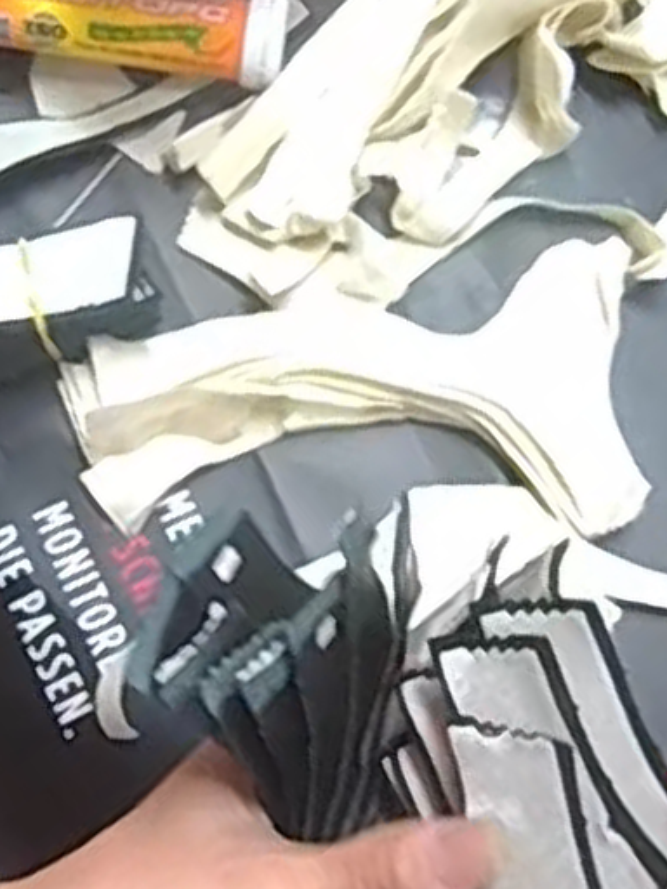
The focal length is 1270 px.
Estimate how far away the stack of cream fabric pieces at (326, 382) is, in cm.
41.5
